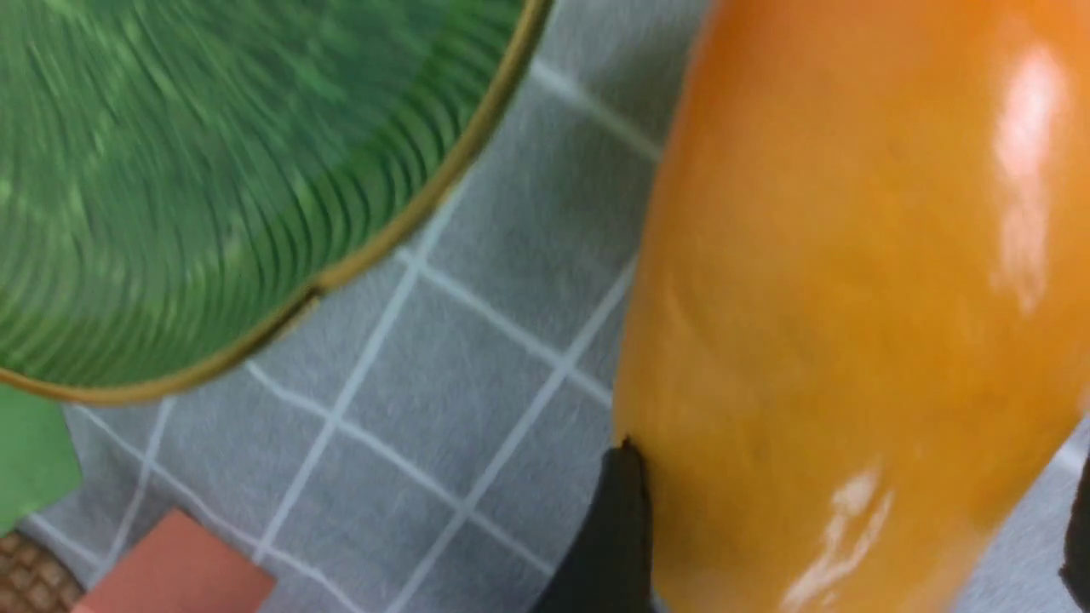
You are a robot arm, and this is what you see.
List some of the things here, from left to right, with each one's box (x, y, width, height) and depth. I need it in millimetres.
1. green leaf-shaped plate: [0, 0, 548, 403], 171 mm
2. green block: [0, 386, 82, 149], 209 mm
3. red block: [74, 510, 202, 103], 202 mm

